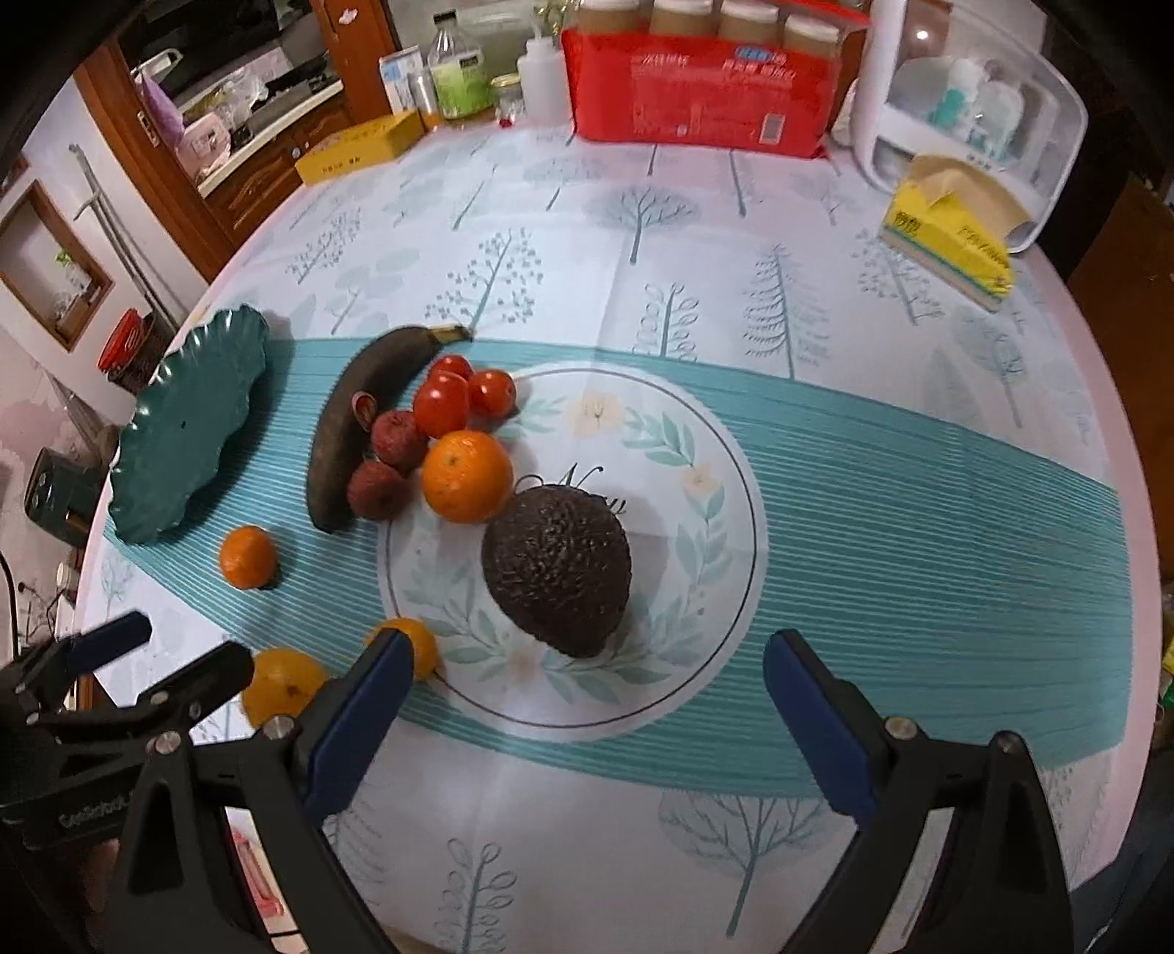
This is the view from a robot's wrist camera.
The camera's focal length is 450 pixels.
grip width for the avocado at (556, 558):
60mm
distance from camera to the avocado at (556, 558):
160mm
